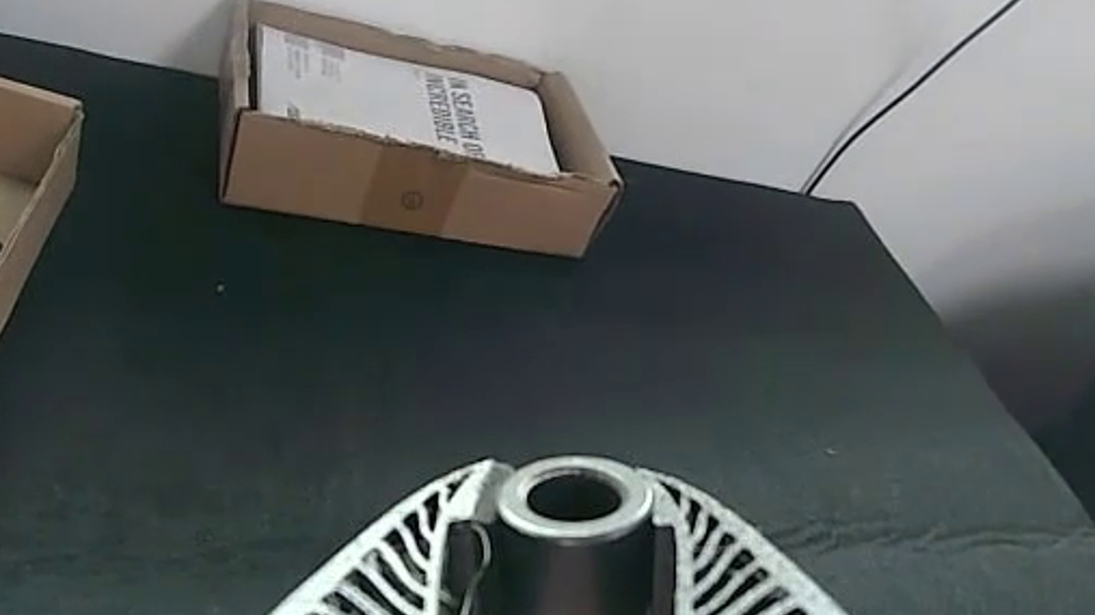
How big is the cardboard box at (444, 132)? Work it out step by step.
True size: about 18.9 cm
Edge pixels: (223, 97), (607, 158)
Size in pixels = sqrt((607 - 223)^2 + (158 - 97)^2) = 389 px
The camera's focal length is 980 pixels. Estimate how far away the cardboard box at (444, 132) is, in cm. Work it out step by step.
Depth = focal length * true size / size in pixels = 980 * 18.9 / 389 = 47.6 cm
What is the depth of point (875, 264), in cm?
69.3
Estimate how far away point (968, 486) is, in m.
0.530
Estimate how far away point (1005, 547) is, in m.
0.502
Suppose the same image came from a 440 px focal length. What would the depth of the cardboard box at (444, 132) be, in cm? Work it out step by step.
Depth = focal length * true size / size in pixels = 440 * 18.9 / 389 = 21.4 cm
